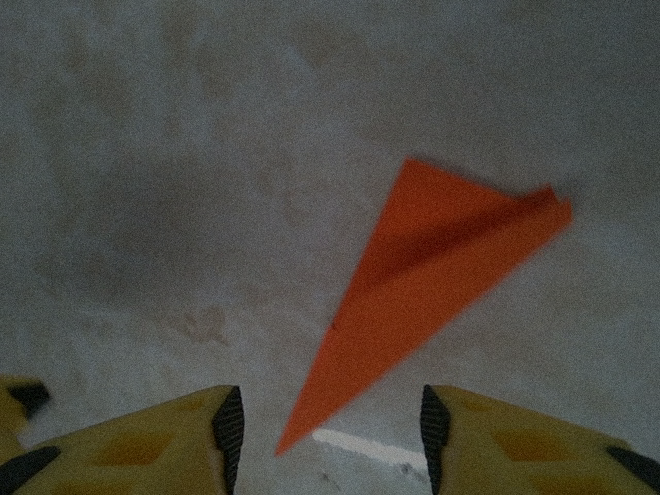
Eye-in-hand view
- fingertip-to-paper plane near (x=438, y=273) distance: 12.5cm
